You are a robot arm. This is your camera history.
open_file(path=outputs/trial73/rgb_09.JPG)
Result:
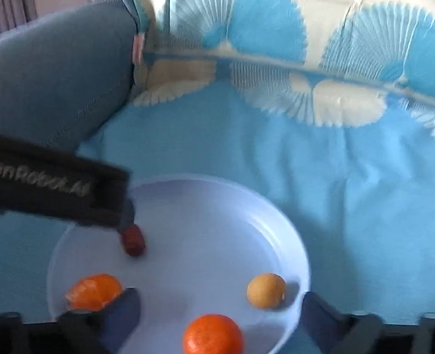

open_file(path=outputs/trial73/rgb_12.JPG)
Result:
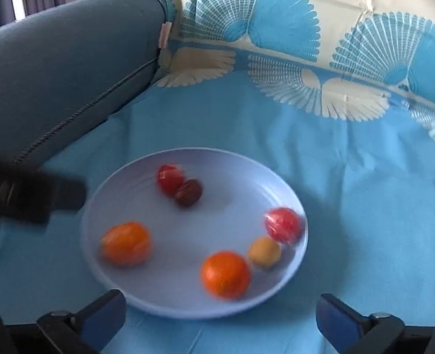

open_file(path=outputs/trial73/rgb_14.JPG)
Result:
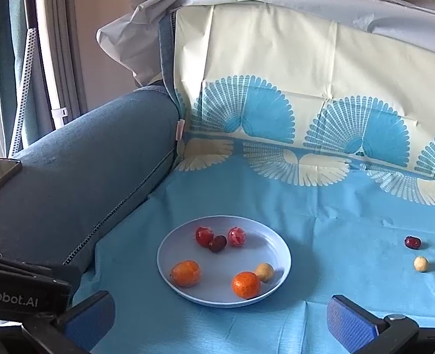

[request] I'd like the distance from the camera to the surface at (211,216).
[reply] 607 mm
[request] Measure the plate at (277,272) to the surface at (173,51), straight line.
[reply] 634 mm
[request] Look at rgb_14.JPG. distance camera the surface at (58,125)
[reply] 922 mm
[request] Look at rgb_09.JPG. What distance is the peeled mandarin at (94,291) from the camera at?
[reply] 205 mm
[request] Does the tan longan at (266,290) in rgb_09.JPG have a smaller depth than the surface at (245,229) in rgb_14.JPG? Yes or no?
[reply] yes
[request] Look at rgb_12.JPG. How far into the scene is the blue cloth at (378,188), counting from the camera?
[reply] 363 mm
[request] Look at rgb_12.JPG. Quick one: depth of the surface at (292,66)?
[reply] 581 mm
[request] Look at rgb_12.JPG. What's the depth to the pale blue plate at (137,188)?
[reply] 327 mm
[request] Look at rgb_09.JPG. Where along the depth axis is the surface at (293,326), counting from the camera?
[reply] 191 mm
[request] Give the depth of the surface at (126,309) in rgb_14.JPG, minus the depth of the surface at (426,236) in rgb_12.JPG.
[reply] 94 mm
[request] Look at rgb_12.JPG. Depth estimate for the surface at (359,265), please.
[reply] 277 mm
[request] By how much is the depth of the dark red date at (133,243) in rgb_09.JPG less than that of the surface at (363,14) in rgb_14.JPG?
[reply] 398 mm
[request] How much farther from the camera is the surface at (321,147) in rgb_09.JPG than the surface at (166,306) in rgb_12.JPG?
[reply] 166 mm
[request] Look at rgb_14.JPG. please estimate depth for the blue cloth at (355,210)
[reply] 616 mm
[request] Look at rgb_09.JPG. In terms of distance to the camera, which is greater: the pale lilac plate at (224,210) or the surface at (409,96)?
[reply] the surface at (409,96)
